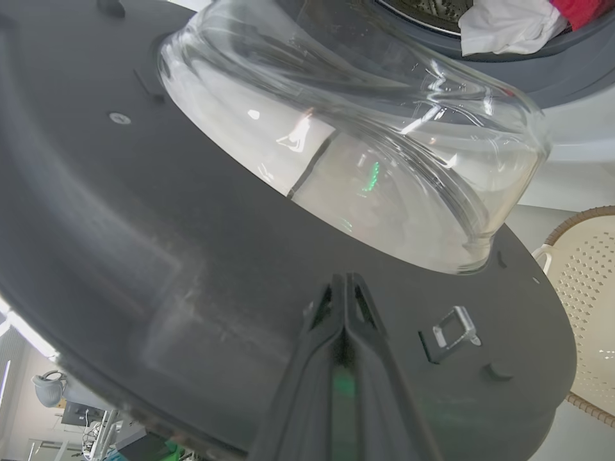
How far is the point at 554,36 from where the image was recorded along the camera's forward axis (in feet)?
1.006

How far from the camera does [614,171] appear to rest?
1.096 feet

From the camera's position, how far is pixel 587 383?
12.50 inches

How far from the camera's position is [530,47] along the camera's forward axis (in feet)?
1.048

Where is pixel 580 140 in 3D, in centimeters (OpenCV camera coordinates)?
(31.3, -10.5, 33.6)

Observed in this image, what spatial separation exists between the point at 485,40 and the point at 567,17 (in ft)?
0.256

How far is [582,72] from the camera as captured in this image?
283mm

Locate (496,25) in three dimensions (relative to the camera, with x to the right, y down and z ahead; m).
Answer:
(0.206, -0.224, 0.336)

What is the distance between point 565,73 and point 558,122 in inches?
2.16

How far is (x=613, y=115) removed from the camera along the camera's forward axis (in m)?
0.278

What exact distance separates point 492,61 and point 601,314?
13.07 inches

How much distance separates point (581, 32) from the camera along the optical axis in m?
0.285

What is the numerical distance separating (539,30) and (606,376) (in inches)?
15.76

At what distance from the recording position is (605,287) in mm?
349

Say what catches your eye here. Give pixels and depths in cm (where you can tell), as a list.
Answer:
- white cloth [507,25]: 32.9 cm
- glass bowl [373,161]
- latch [453,330]
